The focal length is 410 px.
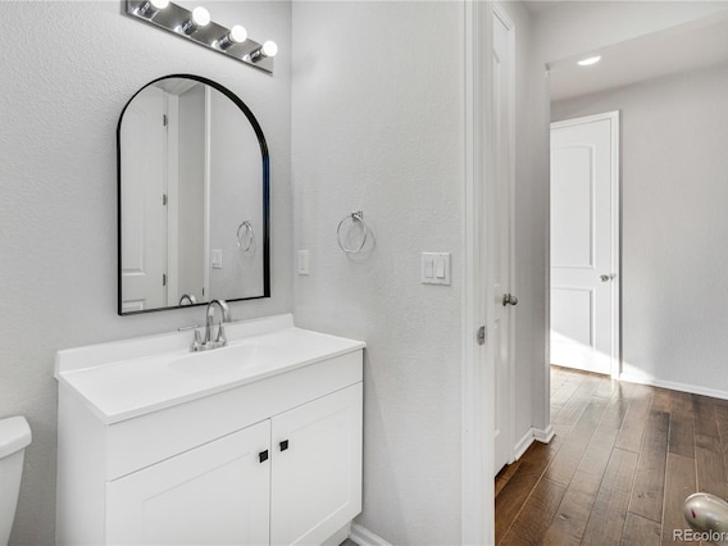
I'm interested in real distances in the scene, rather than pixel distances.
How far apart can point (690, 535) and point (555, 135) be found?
10.1 feet

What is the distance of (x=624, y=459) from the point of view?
2.25 meters

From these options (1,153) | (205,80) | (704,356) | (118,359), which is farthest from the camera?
(704,356)

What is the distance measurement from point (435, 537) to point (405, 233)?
1070mm

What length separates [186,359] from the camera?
1.38 m

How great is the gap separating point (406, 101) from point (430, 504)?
1.43m

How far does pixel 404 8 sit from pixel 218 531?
179cm

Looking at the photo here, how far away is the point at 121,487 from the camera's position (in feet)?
3.03

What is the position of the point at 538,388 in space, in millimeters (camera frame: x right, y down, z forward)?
(1047, 697, 2486)

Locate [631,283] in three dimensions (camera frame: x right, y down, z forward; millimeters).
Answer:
(2209, 90, 3466)

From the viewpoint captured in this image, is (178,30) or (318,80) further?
(318,80)

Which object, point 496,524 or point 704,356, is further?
point 704,356

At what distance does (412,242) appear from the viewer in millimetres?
1462

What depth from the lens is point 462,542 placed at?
1.37 m

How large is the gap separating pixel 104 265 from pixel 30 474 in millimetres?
656

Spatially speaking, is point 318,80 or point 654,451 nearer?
point 318,80

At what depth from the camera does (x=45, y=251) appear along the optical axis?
1173mm

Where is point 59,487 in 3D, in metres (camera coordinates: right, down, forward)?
(-0.92, 0.65, 1.19)

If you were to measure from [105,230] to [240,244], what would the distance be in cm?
52

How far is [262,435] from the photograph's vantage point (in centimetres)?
121

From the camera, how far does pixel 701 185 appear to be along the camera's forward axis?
3153 mm

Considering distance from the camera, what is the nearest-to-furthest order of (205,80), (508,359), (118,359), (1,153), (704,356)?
(1,153)
(118,359)
(205,80)
(508,359)
(704,356)

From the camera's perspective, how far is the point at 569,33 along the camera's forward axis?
2328 millimetres
